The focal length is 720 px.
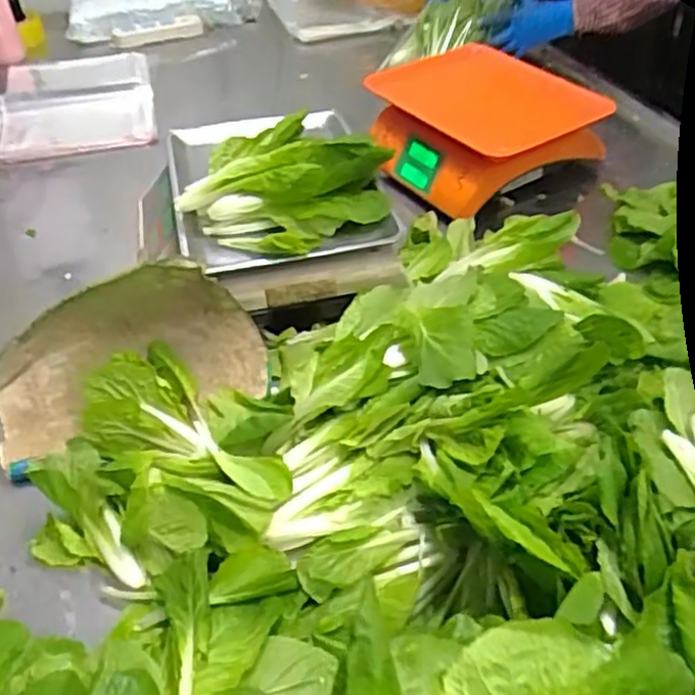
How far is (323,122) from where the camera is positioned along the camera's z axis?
992 millimetres

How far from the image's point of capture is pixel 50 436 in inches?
28.64

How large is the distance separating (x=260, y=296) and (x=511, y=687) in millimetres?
527

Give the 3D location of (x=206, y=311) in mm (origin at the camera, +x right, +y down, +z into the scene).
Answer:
(-151, -39, 776)

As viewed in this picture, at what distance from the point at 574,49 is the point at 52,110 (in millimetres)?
975

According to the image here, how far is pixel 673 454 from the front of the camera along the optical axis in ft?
1.688

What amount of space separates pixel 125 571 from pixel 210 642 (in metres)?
0.131

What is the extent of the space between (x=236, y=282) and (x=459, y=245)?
30.0cm

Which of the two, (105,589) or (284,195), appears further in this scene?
(284,195)

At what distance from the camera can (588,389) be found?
643mm

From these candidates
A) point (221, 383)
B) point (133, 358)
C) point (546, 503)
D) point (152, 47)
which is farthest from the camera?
point (152, 47)

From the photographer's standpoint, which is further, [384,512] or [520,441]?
[384,512]

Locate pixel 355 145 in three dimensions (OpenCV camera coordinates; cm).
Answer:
(0.8, -22.1, 78.9)

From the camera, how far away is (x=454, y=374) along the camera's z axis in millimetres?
637

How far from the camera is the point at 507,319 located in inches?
26.63

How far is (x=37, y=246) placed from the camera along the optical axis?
1.947m

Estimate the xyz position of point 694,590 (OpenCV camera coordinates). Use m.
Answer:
(0.209, 0.146, 0.435)

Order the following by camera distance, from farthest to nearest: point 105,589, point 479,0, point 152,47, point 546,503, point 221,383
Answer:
1. point 152,47
2. point 479,0
3. point 221,383
4. point 105,589
5. point 546,503

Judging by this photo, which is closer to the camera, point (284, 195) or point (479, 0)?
point (284, 195)

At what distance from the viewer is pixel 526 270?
0.818 meters

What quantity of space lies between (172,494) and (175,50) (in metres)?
1.228

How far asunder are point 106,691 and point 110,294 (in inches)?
15.86

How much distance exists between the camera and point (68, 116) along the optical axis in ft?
4.172
